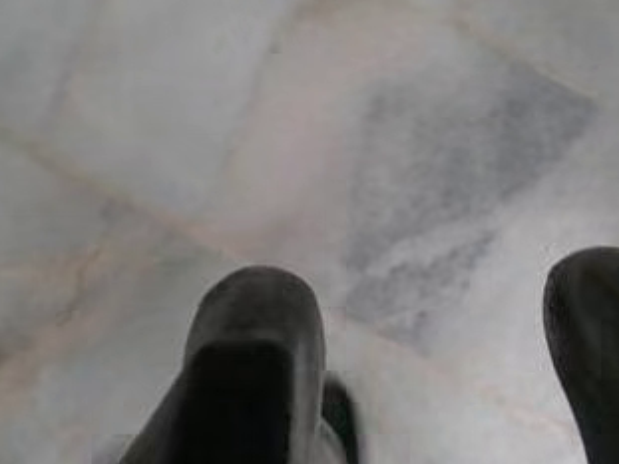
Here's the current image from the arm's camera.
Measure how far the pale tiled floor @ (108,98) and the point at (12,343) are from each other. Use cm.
Close to 21.5 centimeters.
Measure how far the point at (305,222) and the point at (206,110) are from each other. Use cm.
Close to 12.3 centimeters.
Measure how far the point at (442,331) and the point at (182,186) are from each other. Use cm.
Close to 24.3 centimeters.
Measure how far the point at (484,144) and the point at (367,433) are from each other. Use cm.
Close to 25.3 centimeters.
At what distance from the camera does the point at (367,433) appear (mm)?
641 millimeters.
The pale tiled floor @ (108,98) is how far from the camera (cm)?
Roughly 67.3 centimeters from the viewpoint.
